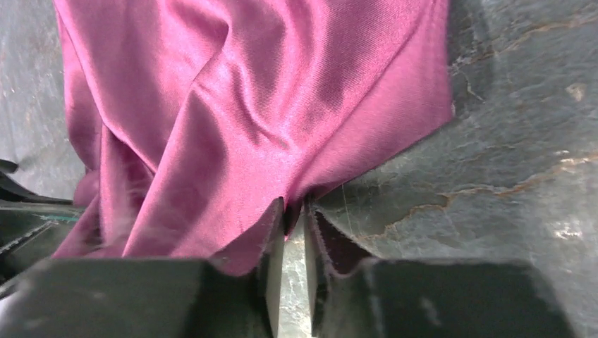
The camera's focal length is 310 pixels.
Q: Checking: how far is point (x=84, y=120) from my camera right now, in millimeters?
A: 259 mm
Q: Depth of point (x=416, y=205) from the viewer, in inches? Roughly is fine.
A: 5 in
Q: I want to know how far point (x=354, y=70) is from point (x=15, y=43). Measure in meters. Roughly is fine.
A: 0.47 m
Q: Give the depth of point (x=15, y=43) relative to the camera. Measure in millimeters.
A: 383 mm
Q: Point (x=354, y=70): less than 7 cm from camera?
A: No
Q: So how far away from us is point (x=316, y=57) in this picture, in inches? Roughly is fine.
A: 5 in
